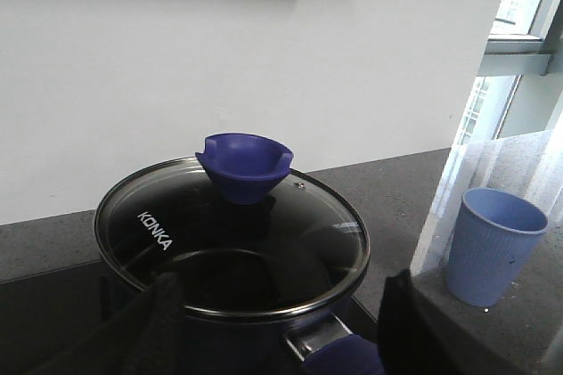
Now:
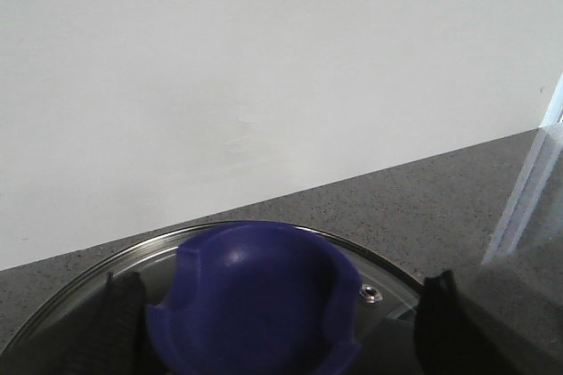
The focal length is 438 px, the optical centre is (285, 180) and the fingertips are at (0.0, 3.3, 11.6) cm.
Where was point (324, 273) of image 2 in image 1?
[276, 153]
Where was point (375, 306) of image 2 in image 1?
[301, 190]
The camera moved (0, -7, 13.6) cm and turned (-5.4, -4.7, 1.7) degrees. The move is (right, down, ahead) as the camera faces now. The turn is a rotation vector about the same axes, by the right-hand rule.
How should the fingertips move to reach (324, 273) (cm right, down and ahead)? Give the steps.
In image 1: (276, 153)
Lens distortion: small
Without the rotation = (276, 153) rotated by (5.4, 4.7, -1.7) degrees = (311, 111)
Shift in y = 111 − 273 = -162 px
Pixels from centre = 111 − 180 = -69 px
Depth = (focal length × move down − pixels from centre × move ahead) / shift = (438 × (-7) − (-69) × 13.6) / (-162) = (-3066 − (-938.4)) / (-162) = -2127.6 / (-162) = 13.1 cm
Right of the camera = (x − centre x) × depth / focal length = (324 − 285) × 13.1 / 438 = 1.2 cm
Down from the camera = (y − centre y) × depth / focal length = (273 − 180) × 13.1 / 438 = 2.8 cm
From the fingertips = (right, down, depth) − fingertips = (1.2, 2.8, 13.1) − (0.0, 3.3, 11.6) = (1.2, -0.5, 1.5) cm
Would the fingertips close on that exact spot? no
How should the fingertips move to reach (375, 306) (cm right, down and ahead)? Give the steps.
In image 1: (301, 190)
Lens distortion: small
Without the rotation = (301, 190) rotated by (5.4, 4.7, -1.7) degrees = (337, 148)
Shift in y = 148 − 306 = -158 px
Pixels from centre = 148 − 180 = -32 px
Depth = (focal length × move down − pixels from centre × move ahead) / shift = (438 × (-7) − (-32) × 13.6) / (-158) = (-3066 − (-435.2)) / (-158) = -2630.8 / (-158) = 16.7 cm
Right of the camera = (x − centre x) × depth / focal length = (375 − 285) × 16.7 / 438 = 3.4 cm
Down from the camera = (y − centre y) × depth / focal length = (306 − 180) × 16.7 / 438 = 4.8 cm
From the fingertips = (right, down, depth) − fingertips = (3.4, 4.8, 16.7) − (0.0, 3.3, 11.6) = (3.4, 1.5, 5.1) cm
Would the fingertips close on that exact spot? no
